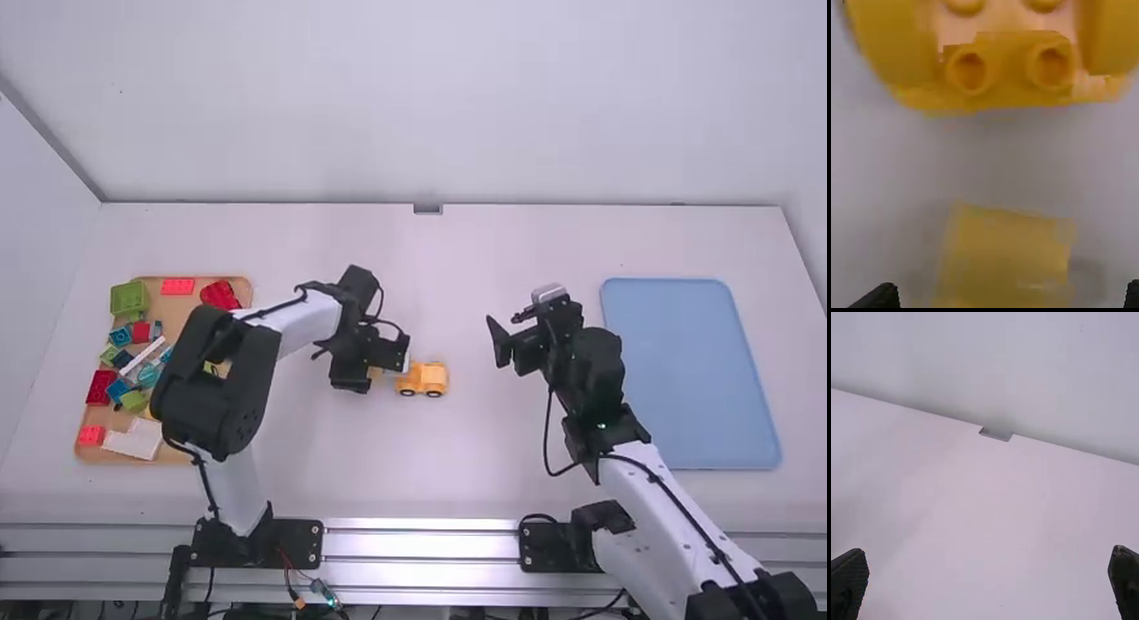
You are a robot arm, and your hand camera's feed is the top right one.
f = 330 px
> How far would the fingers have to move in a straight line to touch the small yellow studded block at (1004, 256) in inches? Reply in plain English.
Straight-line range from the fingertips to the small yellow studded block at (1004, 256): 0.5 inches.
